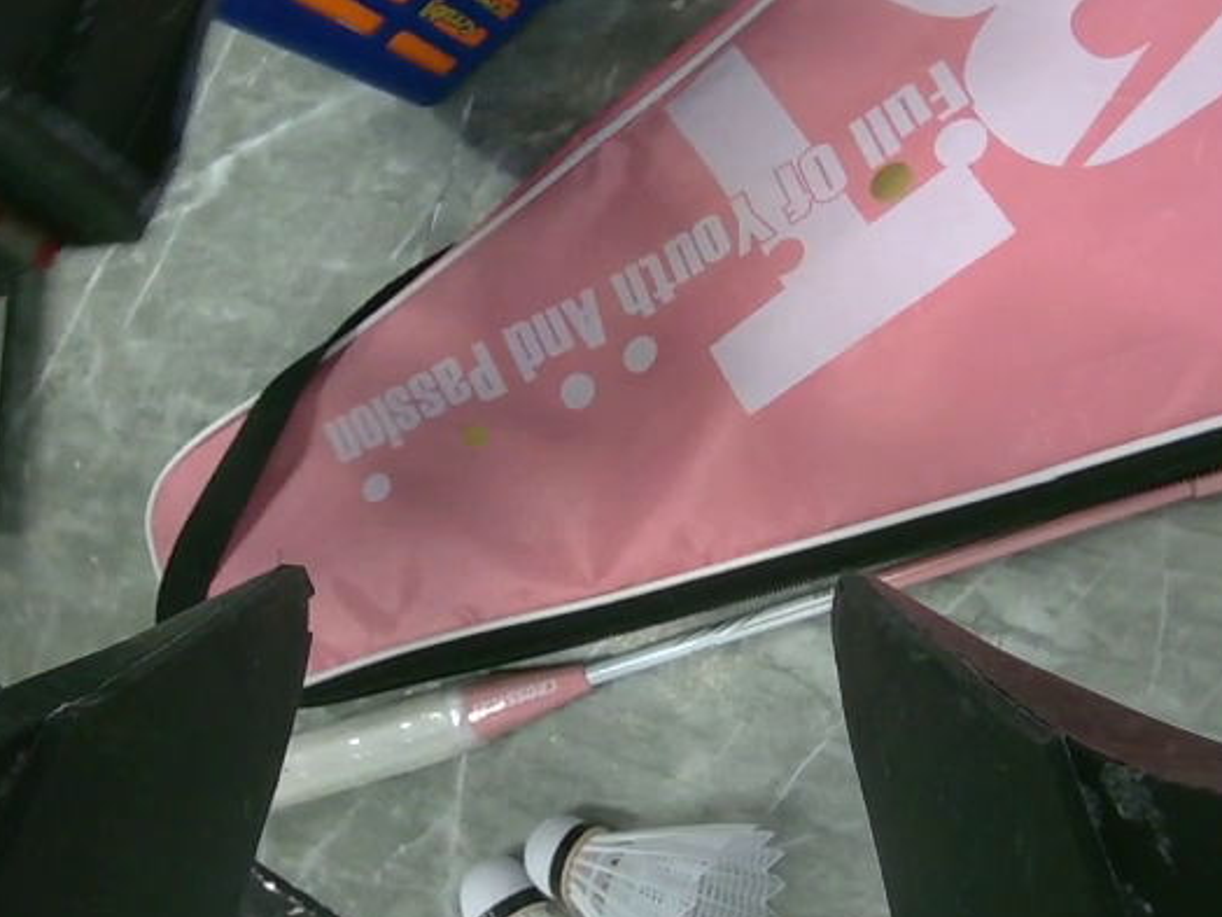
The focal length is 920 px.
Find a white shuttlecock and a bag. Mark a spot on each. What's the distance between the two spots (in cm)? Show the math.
White shuttlecock: pixel (672, 901), depth ≈ 25.4 cm
Bag: pixel (943, 260), depth ≈ 23.9 cm
Offset in the image plane ≈ 18.8 cm
Depth offset = 25.4 - 23.9 = 1.5 cm
Distance = √(offset in the image plane² + depth offset²) = √(18.8² + 1.5²) = 18.9 cm
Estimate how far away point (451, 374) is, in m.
0.300
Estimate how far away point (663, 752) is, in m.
0.306
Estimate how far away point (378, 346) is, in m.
0.307
